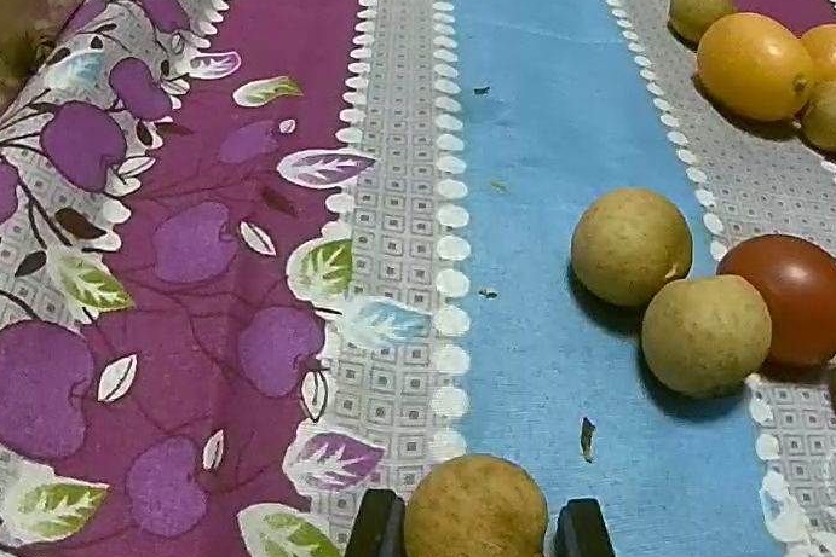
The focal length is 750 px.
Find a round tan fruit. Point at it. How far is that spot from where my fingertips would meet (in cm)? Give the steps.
Where the fingertips would meet: at (488, 527), depth ≈ 13.1 cm
Round tan fruit: at (628, 239), depth ≈ 14.2 cm
Ahead = object depth − fingertip depth = 14.2 − 13.1 = 1.1 cm
Right of the fingertips ≈ 2.7 cm
Down from the fingertips ≈ -5.3 cm
Straight-line distance = √(ahead² + right² + down²) = √(1.1² + 2.7² + (-5.3)²) = 6.0 cm
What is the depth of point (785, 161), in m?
0.21
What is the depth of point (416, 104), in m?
0.19
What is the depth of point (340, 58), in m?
0.20
